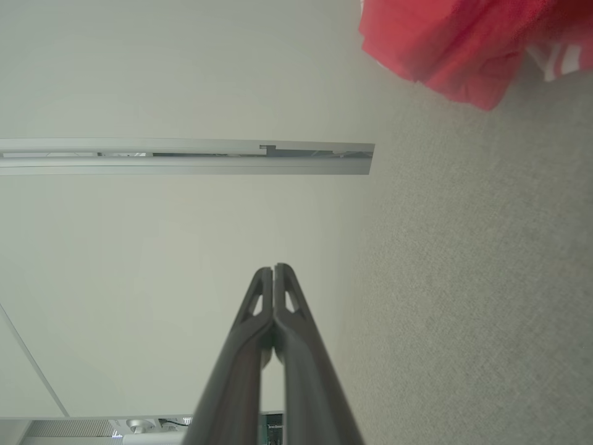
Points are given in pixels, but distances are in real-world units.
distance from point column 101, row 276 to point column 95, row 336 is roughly 20.8 centimeters
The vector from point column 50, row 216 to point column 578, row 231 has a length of 87.3 centimeters.
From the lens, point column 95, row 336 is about 79.6 centimeters away.
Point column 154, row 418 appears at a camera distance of 94.5 centimeters.
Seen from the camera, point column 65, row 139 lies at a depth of 61.8 centimeters.
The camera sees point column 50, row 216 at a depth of 66.4 centimeters.
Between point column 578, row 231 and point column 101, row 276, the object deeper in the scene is point column 101, row 276.
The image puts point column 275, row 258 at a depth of 77.2 centimeters.
